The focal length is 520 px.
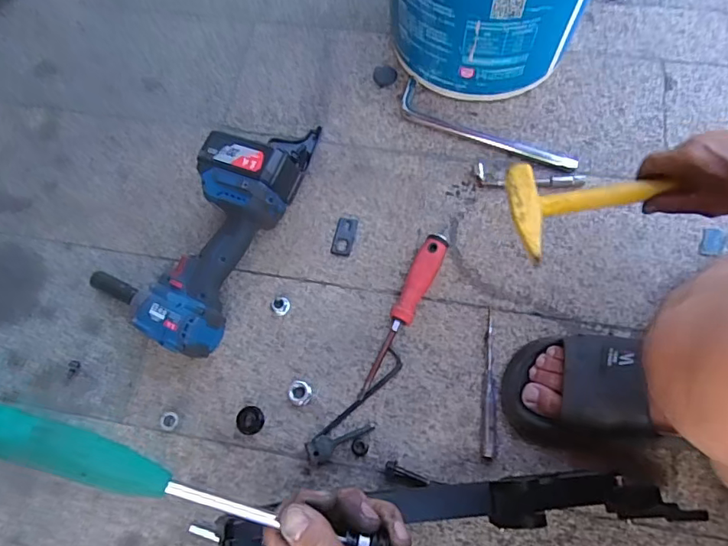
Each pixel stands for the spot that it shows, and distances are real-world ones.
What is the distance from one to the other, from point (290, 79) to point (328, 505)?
1.963ft

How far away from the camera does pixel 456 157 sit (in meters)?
0.68

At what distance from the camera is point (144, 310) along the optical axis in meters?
0.57

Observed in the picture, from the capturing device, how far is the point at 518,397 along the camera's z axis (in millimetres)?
557

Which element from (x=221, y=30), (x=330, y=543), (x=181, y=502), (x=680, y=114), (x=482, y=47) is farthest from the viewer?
(x=221, y=30)

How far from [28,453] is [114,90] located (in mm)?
627

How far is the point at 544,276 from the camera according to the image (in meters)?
0.62

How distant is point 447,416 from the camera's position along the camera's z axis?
0.57m

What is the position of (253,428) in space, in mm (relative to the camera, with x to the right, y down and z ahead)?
(-122, 172, 574)

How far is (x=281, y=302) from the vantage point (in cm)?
61.9

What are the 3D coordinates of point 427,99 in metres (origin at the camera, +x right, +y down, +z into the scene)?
(0.086, -0.238, 0.711)

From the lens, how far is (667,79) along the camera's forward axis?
706 mm

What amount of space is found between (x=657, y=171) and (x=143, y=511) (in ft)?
2.07

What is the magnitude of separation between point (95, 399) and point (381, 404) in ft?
1.08

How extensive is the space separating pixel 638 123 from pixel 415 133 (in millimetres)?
293

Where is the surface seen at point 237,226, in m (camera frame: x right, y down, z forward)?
(-0.141, -0.052, 0.581)

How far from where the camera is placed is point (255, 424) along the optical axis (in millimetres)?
575

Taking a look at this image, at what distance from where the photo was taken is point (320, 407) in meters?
0.58

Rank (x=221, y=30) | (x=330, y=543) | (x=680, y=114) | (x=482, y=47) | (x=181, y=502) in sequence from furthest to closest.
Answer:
(x=221, y=30) > (x=680, y=114) > (x=482, y=47) > (x=181, y=502) > (x=330, y=543)

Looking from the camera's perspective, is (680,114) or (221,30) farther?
(221,30)

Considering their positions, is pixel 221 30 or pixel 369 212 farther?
pixel 221 30

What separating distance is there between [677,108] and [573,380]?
1.347ft

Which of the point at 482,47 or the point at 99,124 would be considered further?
the point at 99,124
